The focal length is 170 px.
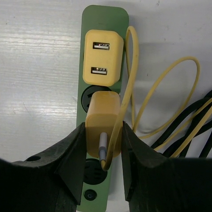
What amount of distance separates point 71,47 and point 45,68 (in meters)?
0.041

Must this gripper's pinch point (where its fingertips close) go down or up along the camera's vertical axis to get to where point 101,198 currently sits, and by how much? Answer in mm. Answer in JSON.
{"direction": "down", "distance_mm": 18}

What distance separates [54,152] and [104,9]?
138 millimetres

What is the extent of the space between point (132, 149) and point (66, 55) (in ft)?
0.509

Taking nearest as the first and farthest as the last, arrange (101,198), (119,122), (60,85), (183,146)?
(101,198), (119,122), (183,146), (60,85)

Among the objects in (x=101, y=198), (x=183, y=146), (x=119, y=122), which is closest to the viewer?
(x=101, y=198)

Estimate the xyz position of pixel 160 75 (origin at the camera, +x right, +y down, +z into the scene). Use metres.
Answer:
(0.063, -0.036, 0.200)

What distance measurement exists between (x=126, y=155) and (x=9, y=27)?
20.5 cm

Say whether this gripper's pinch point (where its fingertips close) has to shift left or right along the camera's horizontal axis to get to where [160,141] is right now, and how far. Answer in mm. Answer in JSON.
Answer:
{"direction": "right", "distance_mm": 66}

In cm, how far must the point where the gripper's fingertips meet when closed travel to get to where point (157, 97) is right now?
9.0

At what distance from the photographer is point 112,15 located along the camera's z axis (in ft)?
0.526

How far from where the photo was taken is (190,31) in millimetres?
184

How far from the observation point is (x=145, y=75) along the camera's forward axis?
0.202 metres

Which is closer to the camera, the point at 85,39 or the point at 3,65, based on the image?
the point at 85,39

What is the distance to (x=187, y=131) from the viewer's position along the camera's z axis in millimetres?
204

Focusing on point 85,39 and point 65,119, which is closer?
point 85,39

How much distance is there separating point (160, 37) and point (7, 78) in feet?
0.628

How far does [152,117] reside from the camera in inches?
8.48

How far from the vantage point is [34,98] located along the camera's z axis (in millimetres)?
223

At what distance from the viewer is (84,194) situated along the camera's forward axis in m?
0.063

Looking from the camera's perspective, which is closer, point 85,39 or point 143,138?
point 85,39

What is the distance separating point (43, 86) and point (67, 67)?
0.040 m

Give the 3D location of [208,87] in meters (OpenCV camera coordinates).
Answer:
(0.120, -0.022, 0.199)

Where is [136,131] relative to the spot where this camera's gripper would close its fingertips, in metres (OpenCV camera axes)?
(0.040, 0.015, 0.072)

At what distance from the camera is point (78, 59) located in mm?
204

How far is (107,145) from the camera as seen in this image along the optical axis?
93mm

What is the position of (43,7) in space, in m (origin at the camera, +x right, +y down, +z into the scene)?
(-0.069, -0.109, 0.191)
